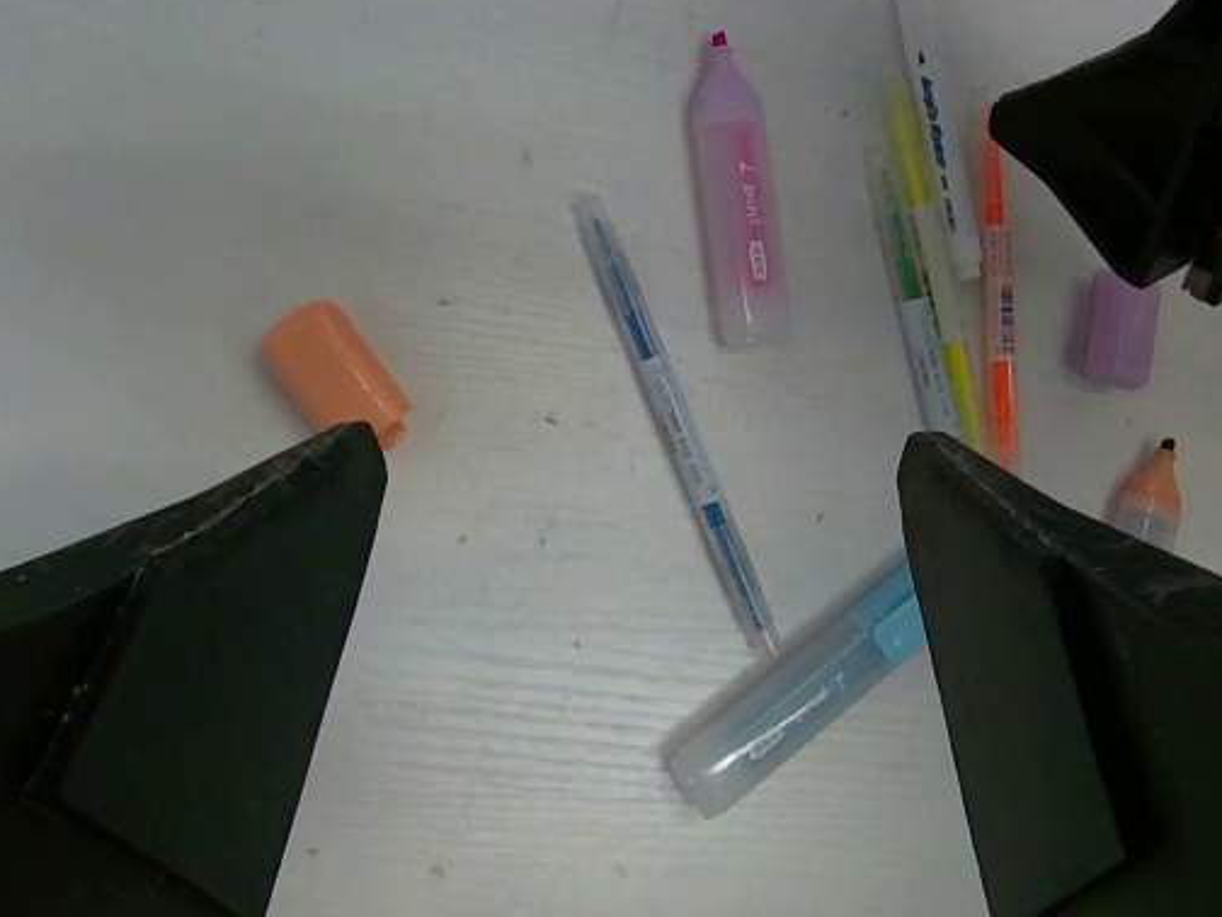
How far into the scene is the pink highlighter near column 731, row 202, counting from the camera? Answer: 0.300 m
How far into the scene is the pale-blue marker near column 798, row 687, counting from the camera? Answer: 0.296 m
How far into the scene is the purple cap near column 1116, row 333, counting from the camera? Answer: 0.338 m
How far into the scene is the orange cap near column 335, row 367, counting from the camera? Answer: 0.257 m
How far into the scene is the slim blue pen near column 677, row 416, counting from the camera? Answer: 0.298 m
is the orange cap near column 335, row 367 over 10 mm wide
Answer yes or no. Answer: Yes
